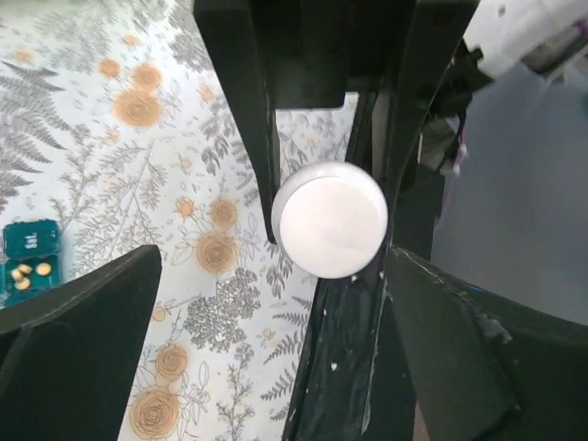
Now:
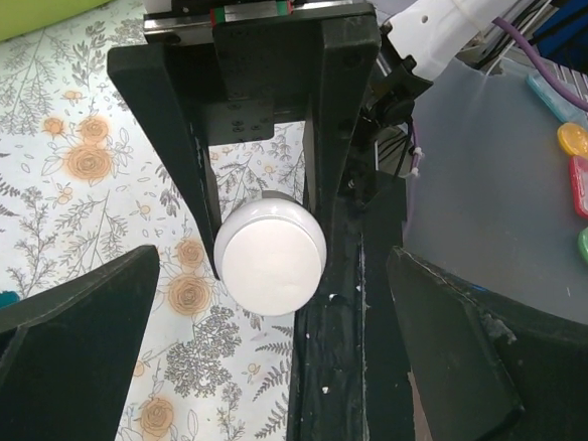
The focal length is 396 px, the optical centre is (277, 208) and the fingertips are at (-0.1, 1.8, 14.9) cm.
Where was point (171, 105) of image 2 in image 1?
[248, 52]
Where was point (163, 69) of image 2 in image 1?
[248, 16]
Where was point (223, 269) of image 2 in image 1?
[281, 223]
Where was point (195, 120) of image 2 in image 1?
[267, 76]
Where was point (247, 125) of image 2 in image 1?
[317, 89]
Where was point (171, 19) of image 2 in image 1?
out of view
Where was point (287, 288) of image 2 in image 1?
[345, 251]
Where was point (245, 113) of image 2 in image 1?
[317, 75]
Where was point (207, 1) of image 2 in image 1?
out of view
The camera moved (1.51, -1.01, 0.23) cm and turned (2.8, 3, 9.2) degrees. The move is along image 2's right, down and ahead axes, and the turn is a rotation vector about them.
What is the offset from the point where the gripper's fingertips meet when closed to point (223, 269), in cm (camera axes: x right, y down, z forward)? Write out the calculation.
In image 1: (281, 223)
Lens distortion: small
Without the rotation = (281, 223) rotated by (-2.8, -3, -9.2) degrees = (264, 243)
Shift in x = 264 − 223 = 41 px
Pixels from centre = 264 − 277 = -13 px
Depth = (focal length × move right − pixels from centre × move ahead) / shift = (396 × 1.51 − (-13) × 0.23) / 41 = (597.96 − (-2.99)) / 41 = 600.95 / 41 = 14.7 cm
Right of the camera = (x − centre x) × depth / focal length = (223 − 277) × 14.7 / 396 = -2.0 cm
Down from the camera = (y − centre y) × depth / focal length = (269 − 208) × 14.7 / 396 = 2.3 cm
Offset = (right, down, depth) − fingertips = (-2.0, 2.3, 14.7) − (-0.1, 1.8, 14.9) = (-1.9, 0.5, -0.2) cm
Between the fingers? yes
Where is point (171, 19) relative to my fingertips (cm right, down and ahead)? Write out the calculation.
In image 1: out of view, so can't triangulate
Depth ≈ 14.7 cm
Right of the camera = (x − centre x) × depth / focal length = (171 − 277) × 14.7 / 396 = -3.9 cm
Down from the camera = (y − centre y) × depth / focal length = (19 − 208) × 14.7 / 396 = -7.0 cm
Offset = (right, down, depth) − fingertips = (-3.9, -7.0, 14.7) − (-0.1, 1.8, 14.9) = (-3.8, -8.8, -0.2) cm
Between the fingers? no
